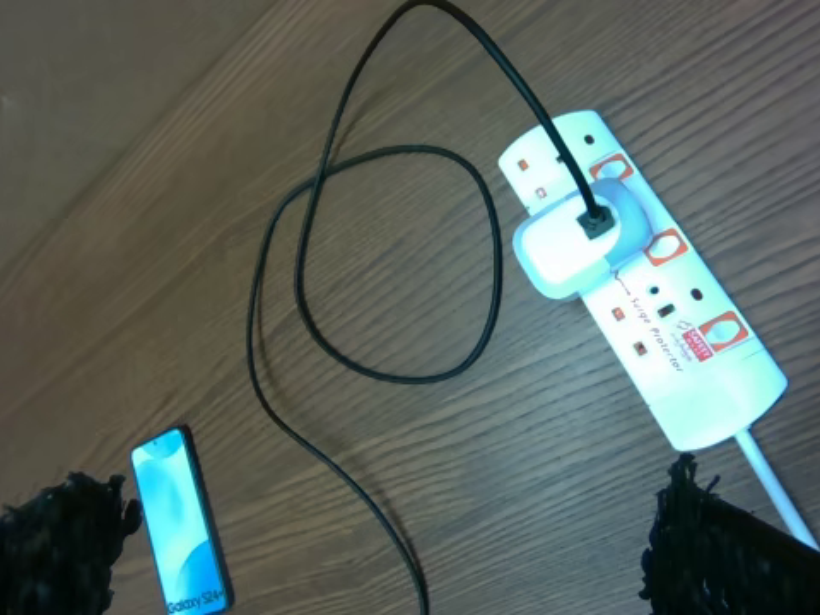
1. Align with the white adaptor located at (709, 378): left or right?
right
2. Can you tell how far the white adaptor located at (709, 378) is from the camera (millimeters)? Roughly is fine. Number only.
289
